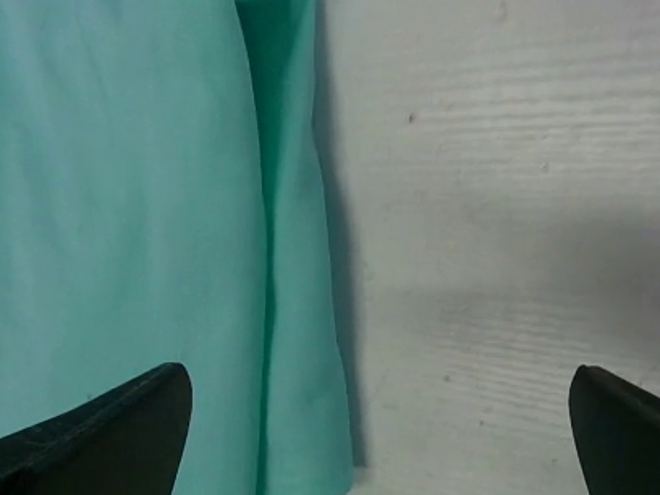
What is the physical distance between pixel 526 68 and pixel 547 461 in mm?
115

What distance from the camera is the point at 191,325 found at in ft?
0.760

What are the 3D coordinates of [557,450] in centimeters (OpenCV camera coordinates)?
(6.8, 6.1, 18.3)

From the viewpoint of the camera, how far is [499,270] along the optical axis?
7.23 inches

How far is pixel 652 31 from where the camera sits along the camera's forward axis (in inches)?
5.94

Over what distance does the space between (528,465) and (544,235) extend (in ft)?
0.237

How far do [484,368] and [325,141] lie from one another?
88mm

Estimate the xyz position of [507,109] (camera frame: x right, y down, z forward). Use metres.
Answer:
(0.049, -0.038, 0.174)

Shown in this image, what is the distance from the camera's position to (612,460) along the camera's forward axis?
0.371 feet

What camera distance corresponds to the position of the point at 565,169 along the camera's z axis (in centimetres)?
16.8

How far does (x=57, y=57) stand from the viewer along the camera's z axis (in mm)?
249

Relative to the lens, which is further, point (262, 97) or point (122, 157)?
point (122, 157)

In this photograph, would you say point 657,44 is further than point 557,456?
No

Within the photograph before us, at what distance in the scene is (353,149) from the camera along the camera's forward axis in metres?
0.204

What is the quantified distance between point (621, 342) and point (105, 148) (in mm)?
189

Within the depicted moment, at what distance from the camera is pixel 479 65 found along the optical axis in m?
0.177

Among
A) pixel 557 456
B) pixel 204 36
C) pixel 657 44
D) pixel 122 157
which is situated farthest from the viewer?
pixel 122 157

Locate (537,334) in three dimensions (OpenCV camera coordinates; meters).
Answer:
(0.061, 0.025, 0.180)

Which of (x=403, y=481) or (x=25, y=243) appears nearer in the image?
(x=403, y=481)

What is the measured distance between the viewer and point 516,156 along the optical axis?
0.175 meters

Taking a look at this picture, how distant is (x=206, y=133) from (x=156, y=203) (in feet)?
0.122

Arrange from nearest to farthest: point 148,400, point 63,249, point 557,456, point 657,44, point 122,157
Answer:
point 148,400 < point 657,44 < point 557,456 < point 122,157 < point 63,249
